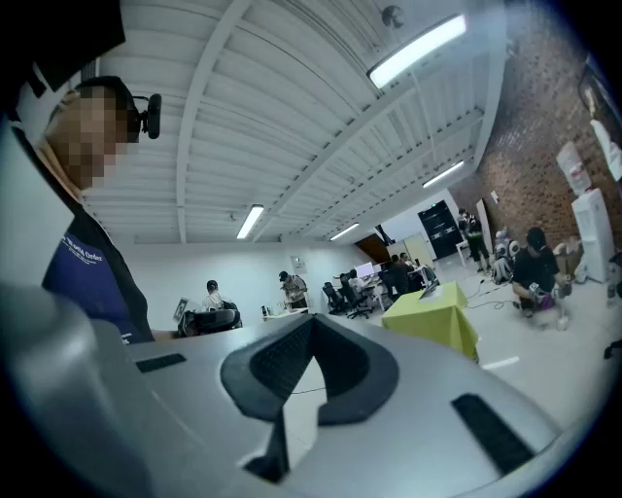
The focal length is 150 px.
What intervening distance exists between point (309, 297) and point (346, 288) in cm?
131.2

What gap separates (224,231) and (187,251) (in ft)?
3.435

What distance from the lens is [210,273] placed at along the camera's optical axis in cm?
300.0

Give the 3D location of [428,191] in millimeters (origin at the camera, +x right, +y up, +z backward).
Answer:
(3530, 1656, -3678)

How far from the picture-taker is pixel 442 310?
0.715 meters

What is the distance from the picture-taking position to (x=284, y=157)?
194.1 cm

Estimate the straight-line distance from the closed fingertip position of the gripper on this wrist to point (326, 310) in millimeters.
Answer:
4828

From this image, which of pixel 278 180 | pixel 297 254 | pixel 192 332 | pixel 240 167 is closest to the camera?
pixel 192 332

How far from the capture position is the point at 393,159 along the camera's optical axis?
8.137ft

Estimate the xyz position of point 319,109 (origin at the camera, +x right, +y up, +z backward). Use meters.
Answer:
(0.073, 1.571, -1.341)

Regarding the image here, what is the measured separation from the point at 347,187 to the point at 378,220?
260.8 centimetres

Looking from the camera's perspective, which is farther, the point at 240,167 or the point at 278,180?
the point at 278,180

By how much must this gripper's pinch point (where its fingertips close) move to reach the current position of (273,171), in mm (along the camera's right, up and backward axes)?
(-616, 1216, -2036)

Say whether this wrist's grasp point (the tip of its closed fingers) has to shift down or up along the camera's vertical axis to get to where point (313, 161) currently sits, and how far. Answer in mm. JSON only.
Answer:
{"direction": "up", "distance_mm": 1348}

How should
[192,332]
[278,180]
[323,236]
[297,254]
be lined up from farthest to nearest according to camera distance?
[323,236], [297,254], [278,180], [192,332]

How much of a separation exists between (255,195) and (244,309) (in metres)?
2.574

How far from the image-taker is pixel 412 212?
785.2 cm

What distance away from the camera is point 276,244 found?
4439 mm

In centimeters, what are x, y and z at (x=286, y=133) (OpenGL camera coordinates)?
(-33.7, 140.7, -158.0)

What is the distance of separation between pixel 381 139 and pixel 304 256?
3791 mm

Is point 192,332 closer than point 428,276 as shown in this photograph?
Yes

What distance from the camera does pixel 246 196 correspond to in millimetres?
2492

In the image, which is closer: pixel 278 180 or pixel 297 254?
pixel 278 180

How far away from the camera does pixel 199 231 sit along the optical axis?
115.72 inches

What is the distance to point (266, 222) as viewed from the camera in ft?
10.694

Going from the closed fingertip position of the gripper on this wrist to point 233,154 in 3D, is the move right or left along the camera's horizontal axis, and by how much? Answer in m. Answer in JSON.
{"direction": "left", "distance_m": 1.034}

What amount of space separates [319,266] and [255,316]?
2661 millimetres
